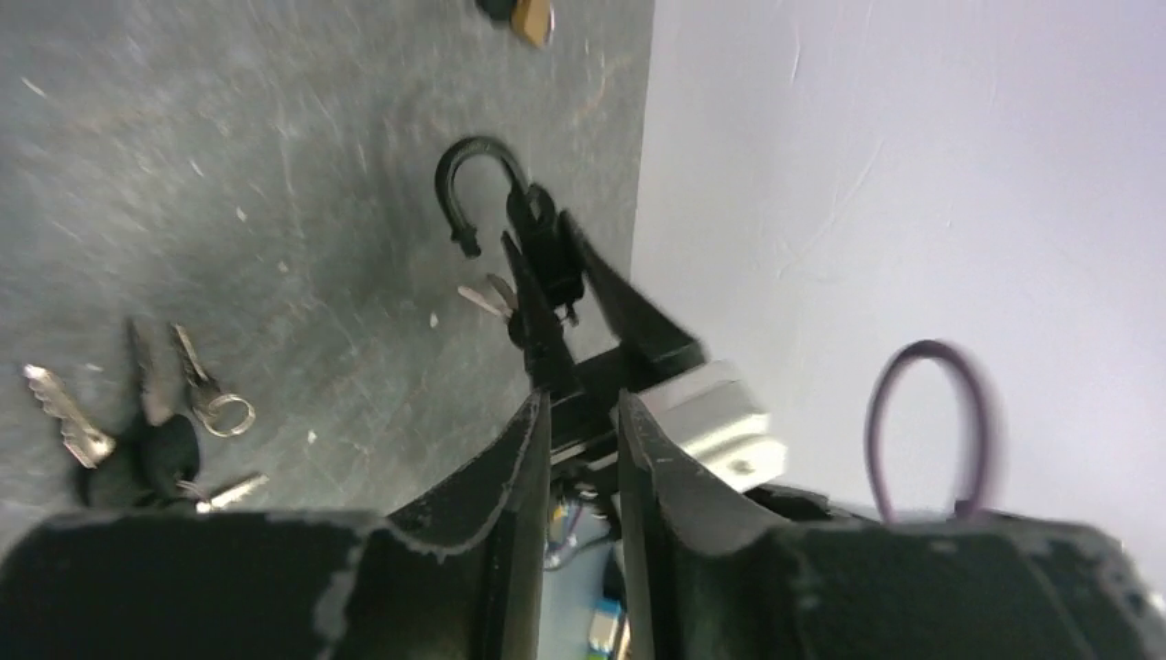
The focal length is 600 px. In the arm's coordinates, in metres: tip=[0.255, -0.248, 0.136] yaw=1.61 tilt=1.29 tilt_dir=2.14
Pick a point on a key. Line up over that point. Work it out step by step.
Key: pixel (91, 446)
Spot straight below the gripper: (195, 342)
Error right in the picture ≈ -0.037 m
Error up in the picture ≈ -0.016 m
Picture right, in the arm's axes = (cos(yaw), sin(yaw)) = (cos(1.61), sin(1.61)) = (-0.039, 0.999)
Picture up, in the arm's axes = (-sin(yaw), cos(yaw)) = (-0.999, -0.039)
Move = error right · picture right + error up · picture up = -0.037 · (-0.039, 0.999) + (-0.016) · (-0.999, -0.039) = (0.017, -0.036) m
Target = tip + move = (0.255, -0.248) + (0.017, -0.036) = (0.272, -0.284) m
Distance to move = √(0.017² + (-0.036)²) = 0.040 m
Lined up before moving (within 0.02 m)? 0.040 ≥ 0.02, so no
